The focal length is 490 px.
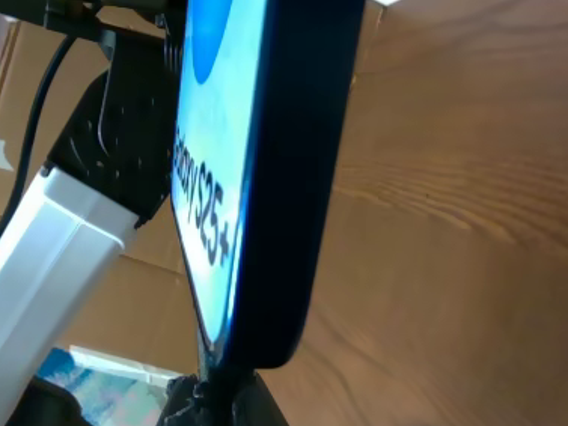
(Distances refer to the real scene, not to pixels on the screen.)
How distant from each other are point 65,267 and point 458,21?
65.1 centimetres

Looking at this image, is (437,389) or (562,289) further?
(437,389)

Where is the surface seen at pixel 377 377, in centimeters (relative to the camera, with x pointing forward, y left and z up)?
(59.7, -10.8, -19.6)

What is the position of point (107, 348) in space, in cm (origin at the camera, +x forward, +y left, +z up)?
(92.4, 35.1, -27.1)

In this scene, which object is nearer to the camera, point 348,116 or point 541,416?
point 541,416

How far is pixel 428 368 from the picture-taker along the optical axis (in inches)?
20.83

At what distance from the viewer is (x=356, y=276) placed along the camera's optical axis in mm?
715

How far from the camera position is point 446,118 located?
2.158ft

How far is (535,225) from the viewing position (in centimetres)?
47.9

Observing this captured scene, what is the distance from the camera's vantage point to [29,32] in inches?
31.40

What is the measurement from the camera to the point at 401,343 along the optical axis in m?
0.580

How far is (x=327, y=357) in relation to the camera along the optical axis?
704 mm

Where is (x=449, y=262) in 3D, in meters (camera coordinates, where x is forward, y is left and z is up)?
(0.559, -0.175, -0.054)

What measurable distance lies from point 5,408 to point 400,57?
75.6cm

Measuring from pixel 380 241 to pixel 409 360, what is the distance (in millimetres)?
182

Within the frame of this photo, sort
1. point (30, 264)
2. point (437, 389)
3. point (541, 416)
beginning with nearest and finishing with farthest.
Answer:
1. point (30, 264)
2. point (541, 416)
3. point (437, 389)

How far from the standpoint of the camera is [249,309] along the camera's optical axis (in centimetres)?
4.4

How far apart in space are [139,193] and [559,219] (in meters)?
0.384

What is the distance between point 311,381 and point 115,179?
1.910ft

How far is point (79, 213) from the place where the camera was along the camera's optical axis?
21.5 centimetres

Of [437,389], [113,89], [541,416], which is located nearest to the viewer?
[113,89]

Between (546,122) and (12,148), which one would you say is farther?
(12,148)

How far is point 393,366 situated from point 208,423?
1.783 feet
